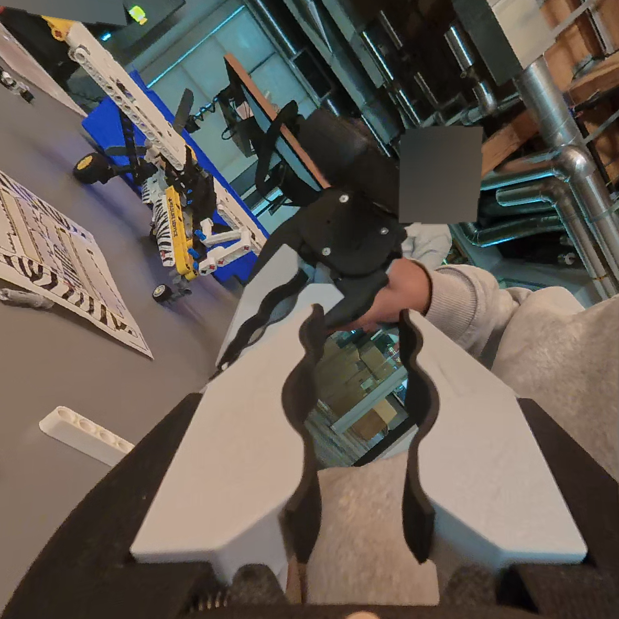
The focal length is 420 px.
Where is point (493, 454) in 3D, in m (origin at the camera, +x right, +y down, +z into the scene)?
(0.035, 0.027, 0.073)

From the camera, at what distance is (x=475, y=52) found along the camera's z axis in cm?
294.5

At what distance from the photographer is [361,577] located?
201mm

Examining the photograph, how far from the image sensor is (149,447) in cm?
8.4

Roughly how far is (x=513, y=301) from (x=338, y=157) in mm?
261

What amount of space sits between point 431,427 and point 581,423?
0.21 meters

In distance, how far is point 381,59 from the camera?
173.02 inches

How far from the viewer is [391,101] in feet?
16.13

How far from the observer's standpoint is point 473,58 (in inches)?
114.34

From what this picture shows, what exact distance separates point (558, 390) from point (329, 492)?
0.17 metres

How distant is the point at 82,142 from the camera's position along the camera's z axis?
23.93 inches

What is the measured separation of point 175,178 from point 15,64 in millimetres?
339

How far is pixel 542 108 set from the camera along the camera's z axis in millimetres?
2615

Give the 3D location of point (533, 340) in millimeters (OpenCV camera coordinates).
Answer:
(187, 26, 323)

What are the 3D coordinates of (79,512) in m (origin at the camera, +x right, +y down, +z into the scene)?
(-0.037, 0.034, 0.072)

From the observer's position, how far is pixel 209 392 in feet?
0.32
